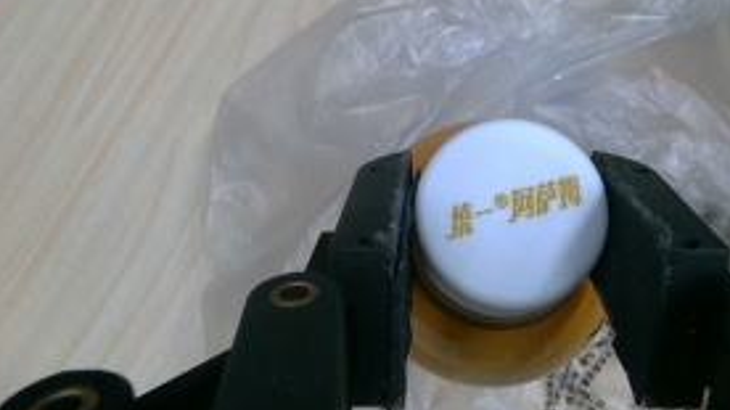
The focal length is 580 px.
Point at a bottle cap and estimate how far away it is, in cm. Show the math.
Position in the image: (511, 205)
Edges: (496, 123), (528, 316)
Size in the image = sqrt((528 - 496)^2 + (316 - 123)^2) = 196 px
Physical size: about 3.2 cm
Depth = focal length * physical size / size in the image = 580 * 3.2 / 196 = 9.5 cm
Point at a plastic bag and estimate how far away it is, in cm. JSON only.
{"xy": [575, 25], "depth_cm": 23.4}
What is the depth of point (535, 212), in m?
0.09
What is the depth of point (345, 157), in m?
0.22
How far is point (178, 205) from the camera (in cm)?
25.7
